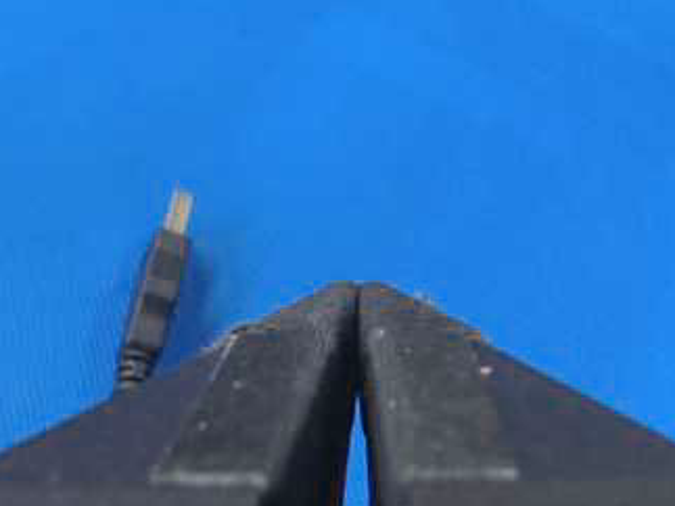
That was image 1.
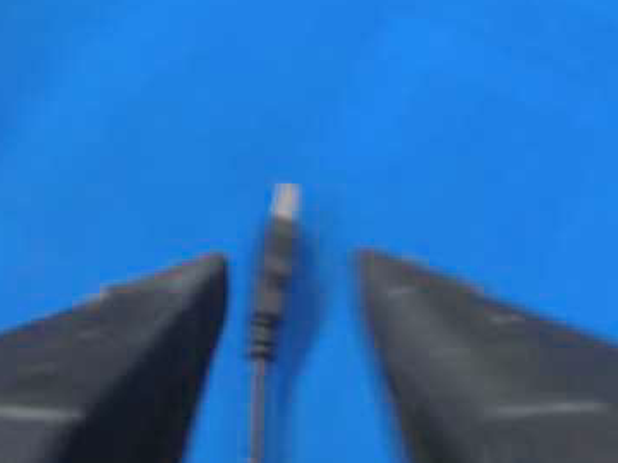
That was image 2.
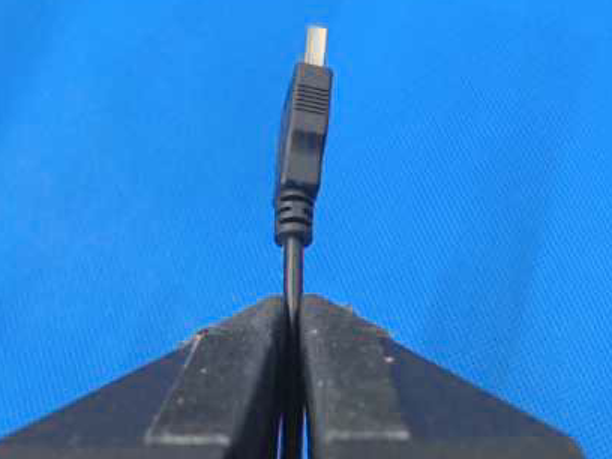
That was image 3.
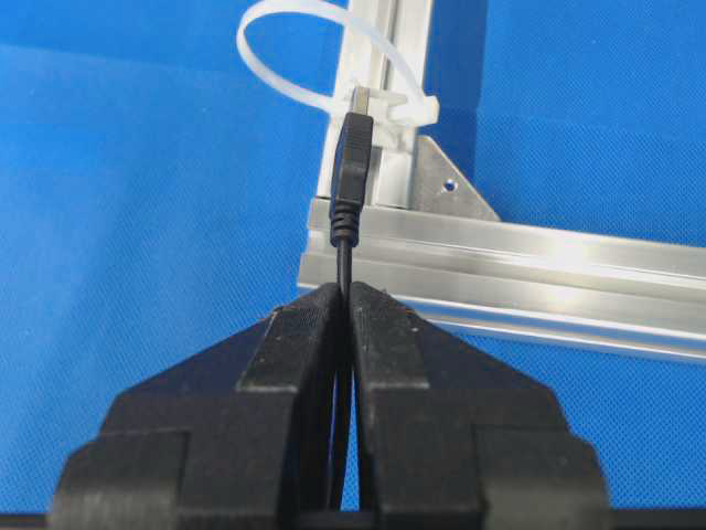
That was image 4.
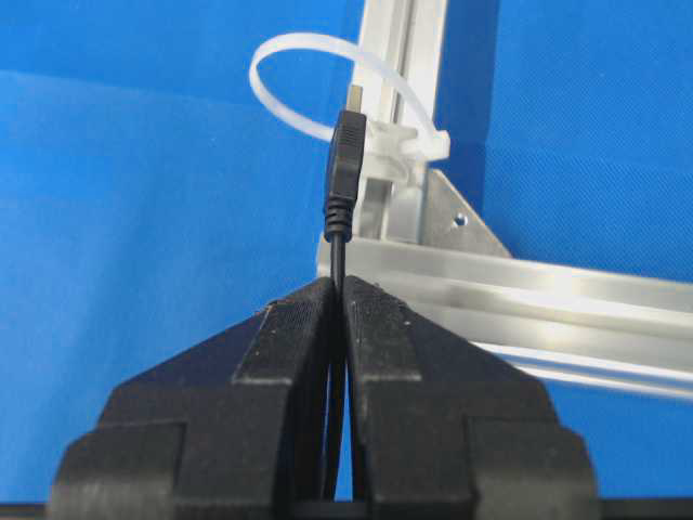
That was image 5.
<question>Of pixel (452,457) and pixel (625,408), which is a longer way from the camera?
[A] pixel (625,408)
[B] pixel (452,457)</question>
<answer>A</answer>
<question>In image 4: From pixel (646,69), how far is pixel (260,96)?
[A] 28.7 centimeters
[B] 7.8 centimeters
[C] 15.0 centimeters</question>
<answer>C</answer>
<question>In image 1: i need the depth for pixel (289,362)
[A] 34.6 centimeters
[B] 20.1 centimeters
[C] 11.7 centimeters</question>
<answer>C</answer>
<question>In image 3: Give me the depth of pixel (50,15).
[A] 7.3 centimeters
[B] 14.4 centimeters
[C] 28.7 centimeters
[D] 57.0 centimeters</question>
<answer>C</answer>
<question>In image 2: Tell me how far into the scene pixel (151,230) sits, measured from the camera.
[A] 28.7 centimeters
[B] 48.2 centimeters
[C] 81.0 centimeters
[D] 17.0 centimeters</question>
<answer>A</answer>
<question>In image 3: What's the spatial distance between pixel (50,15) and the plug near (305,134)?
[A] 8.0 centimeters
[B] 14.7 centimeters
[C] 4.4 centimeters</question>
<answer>B</answer>
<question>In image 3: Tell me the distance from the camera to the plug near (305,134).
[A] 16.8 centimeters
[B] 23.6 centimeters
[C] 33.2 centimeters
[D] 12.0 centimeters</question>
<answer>A</answer>
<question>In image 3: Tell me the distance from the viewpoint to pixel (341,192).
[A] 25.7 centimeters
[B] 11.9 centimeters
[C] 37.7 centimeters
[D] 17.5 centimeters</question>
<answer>A</answer>
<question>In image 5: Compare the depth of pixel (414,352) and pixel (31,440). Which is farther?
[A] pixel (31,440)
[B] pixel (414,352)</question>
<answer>A</answer>
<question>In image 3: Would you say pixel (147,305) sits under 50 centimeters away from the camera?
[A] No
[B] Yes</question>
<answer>B</answer>
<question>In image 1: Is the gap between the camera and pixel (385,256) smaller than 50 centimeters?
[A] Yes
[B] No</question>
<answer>A</answer>
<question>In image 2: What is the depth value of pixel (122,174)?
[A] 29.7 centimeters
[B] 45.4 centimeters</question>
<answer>A</answer>
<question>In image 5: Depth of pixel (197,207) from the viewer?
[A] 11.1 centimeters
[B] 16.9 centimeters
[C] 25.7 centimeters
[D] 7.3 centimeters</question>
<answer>C</answer>
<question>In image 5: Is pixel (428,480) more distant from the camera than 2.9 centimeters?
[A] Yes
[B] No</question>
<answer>A</answer>
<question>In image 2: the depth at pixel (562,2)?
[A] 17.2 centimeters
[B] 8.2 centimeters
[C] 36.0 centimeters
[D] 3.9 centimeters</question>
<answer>C</answer>
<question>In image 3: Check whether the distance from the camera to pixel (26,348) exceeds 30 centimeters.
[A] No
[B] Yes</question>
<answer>A</answer>
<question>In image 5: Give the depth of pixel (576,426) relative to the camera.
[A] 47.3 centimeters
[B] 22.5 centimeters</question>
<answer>B</answer>
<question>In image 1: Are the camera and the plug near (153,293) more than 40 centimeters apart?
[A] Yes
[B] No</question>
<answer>B</answer>
